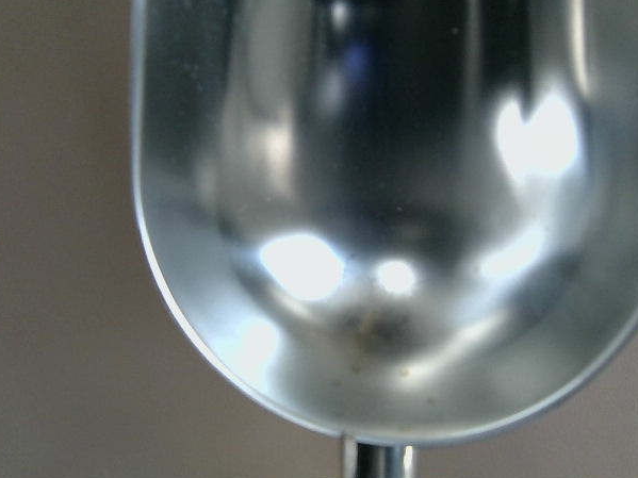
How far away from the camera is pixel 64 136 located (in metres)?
0.212

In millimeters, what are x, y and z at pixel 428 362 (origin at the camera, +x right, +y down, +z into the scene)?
(25, 28, 110)

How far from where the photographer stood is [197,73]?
116 millimetres

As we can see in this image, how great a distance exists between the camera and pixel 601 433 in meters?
0.194

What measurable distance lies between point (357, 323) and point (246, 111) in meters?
0.057

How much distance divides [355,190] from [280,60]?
0.034 meters

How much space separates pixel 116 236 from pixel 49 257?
4.3 centimetres

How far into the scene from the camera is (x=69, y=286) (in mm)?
244

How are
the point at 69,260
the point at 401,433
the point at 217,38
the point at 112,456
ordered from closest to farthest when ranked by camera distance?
the point at 401,433 < the point at 217,38 < the point at 69,260 < the point at 112,456

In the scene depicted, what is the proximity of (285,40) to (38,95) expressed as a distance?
0.481 ft

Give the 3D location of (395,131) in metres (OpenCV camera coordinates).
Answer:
(0.018, -0.025, 0.115)

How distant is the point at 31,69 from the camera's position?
8.07 inches

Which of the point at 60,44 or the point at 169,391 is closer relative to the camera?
the point at 60,44

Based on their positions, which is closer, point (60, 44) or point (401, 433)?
point (401, 433)

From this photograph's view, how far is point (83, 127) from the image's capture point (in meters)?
0.208

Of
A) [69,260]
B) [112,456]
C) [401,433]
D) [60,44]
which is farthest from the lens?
[112,456]

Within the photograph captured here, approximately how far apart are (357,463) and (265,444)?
0.161m

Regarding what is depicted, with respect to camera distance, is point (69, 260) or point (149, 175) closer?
point (149, 175)

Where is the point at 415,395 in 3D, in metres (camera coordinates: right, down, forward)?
(0.020, 0.032, 0.100)

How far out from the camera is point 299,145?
0.118 m

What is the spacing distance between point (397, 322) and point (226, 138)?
2.39 inches

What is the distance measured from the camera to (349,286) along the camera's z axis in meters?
0.122

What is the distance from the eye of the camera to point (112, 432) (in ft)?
0.905
